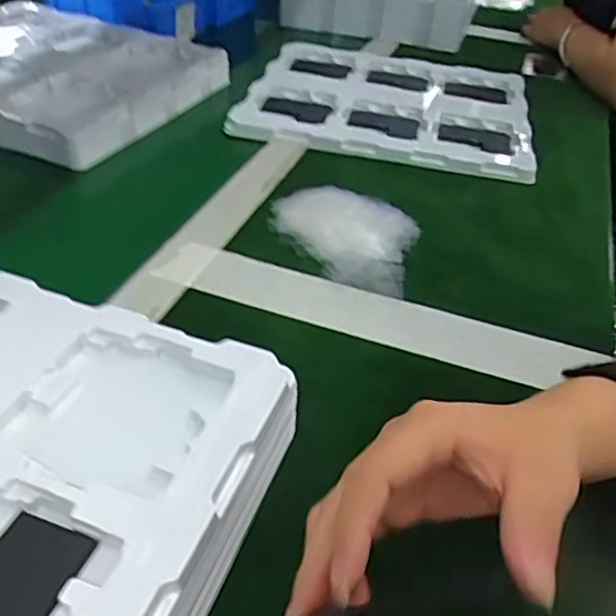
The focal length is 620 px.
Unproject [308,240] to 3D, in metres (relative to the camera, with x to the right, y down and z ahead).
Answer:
(0.000, -0.055, 0.506)

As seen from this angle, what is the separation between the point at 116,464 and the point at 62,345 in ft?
0.279

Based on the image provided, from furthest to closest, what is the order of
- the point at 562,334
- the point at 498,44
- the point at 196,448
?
the point at 498,44
the point at 562,334
the point at 196,448

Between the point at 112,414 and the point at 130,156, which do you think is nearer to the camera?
the point at 112,414

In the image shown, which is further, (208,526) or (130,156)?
(130,156)

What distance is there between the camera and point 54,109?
592 mm

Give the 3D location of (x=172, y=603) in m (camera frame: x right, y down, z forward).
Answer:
(-0.051, 0.111, 0.233)

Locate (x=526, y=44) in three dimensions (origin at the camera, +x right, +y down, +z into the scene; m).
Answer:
(0.324, -0.389, 0.918)

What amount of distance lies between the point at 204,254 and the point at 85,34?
0.452 metres

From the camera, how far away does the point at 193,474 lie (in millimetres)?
275

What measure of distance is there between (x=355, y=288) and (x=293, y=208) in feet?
0.357

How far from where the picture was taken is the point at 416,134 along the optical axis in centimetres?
66.1

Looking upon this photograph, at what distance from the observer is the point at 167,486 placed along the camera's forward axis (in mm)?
271

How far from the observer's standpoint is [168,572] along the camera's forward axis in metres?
0.238

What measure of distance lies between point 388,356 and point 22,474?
23.4 centimetres

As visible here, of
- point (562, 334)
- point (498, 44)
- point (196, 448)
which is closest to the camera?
point (196, 448)

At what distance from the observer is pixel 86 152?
0.583 m

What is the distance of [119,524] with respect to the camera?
252 millimetres

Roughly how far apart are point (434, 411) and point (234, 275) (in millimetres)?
256

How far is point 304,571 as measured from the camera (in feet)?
0.776

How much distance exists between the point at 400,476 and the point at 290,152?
473 mm

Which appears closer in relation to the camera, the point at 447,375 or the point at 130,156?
the point at 447,375

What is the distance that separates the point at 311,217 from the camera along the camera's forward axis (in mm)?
521
